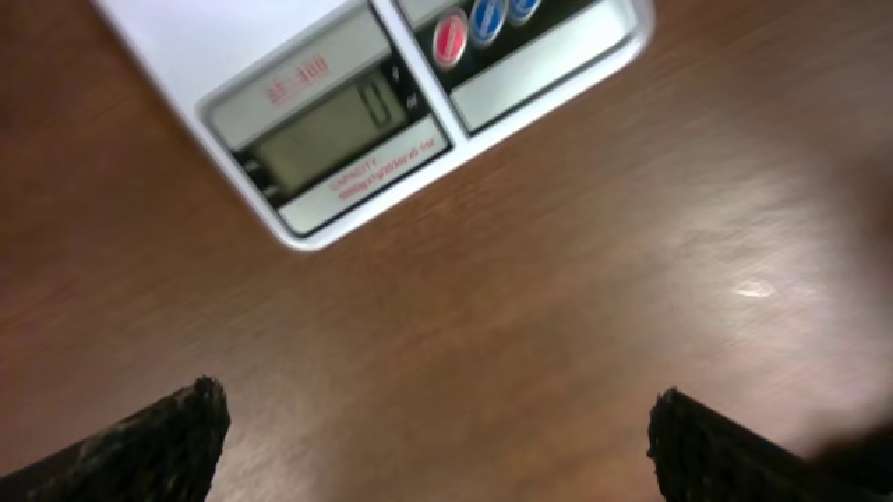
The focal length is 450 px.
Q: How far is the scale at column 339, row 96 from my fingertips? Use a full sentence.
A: Distance from the claw tips to the scale is estimated at 4.3 inches.
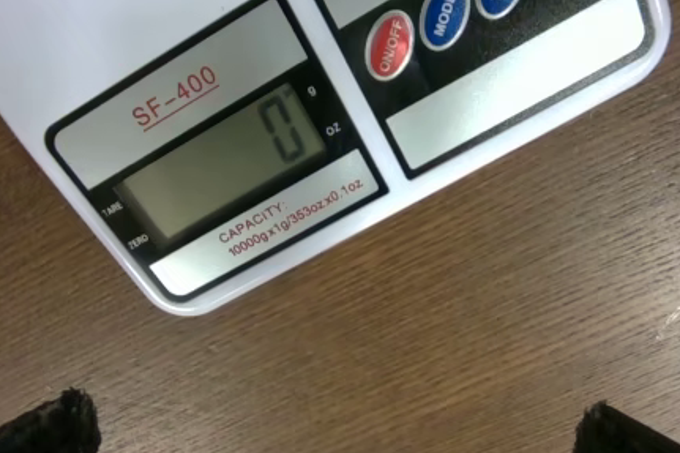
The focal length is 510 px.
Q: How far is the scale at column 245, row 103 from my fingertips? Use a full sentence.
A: Distance from the claw tips to the scale is estimated at 3.1 inches.
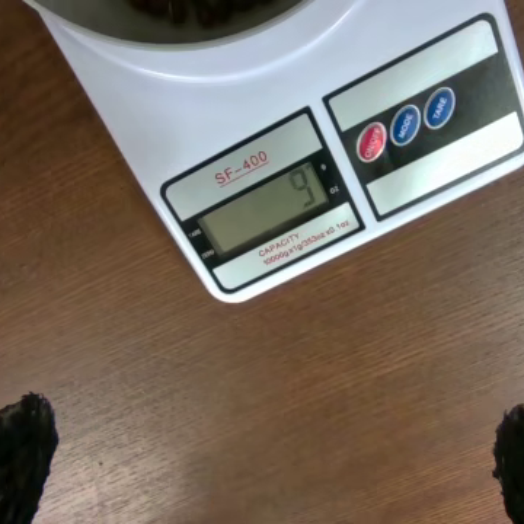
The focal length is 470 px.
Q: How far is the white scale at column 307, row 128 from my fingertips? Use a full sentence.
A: Distance from the claw tips to the white scale is estimated at 4.9 inches.
